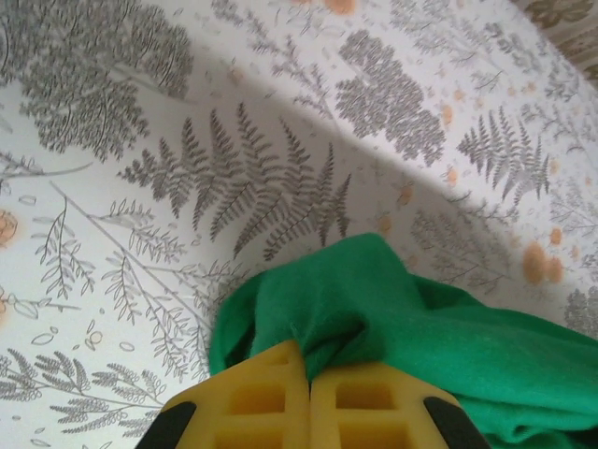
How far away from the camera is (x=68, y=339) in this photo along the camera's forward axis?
0.19 metres

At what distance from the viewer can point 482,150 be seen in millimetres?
359

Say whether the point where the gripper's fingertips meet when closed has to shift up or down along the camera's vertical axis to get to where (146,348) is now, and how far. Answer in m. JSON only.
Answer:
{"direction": "down", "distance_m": 0.035}

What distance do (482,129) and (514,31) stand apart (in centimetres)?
13.6

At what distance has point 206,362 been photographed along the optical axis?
22.0cm

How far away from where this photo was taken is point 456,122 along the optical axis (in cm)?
34.3

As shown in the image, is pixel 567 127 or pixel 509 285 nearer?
pixel 509 285

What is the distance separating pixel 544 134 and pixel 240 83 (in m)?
0.36

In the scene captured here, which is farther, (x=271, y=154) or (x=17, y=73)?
(x=271, y=154)

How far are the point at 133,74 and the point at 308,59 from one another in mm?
123

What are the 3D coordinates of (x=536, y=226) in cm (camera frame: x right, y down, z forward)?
(25.9, 0.2, 39.8)

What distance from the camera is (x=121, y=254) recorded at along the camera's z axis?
201mm

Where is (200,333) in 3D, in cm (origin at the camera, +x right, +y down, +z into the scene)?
(-6.2, 6.5, 21.9)

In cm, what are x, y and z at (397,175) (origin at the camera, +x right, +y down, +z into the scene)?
(7.9, -4.1, 30.3)

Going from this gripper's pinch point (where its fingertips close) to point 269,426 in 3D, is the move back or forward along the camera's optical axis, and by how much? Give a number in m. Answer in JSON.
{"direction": "back", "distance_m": 0.035}

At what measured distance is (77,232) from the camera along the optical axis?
0.19 metres

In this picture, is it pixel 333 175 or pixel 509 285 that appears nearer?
pixel 333 175

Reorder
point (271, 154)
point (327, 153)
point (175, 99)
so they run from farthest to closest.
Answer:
point (327, 153) > point (271, 154) > point (175, 99)

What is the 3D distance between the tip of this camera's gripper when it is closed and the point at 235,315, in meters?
0.14

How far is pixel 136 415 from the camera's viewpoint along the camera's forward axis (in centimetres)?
20.0

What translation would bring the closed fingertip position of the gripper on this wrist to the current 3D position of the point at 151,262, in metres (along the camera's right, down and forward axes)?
(-0.088, -0.013, 0.115)

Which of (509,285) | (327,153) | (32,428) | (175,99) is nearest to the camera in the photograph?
(32,428)

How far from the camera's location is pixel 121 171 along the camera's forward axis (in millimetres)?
204

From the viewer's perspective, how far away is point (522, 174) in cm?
39.0

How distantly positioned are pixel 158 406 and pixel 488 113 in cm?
38.3

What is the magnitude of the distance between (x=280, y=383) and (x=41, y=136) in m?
0.19

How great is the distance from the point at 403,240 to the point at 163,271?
0.616 feet
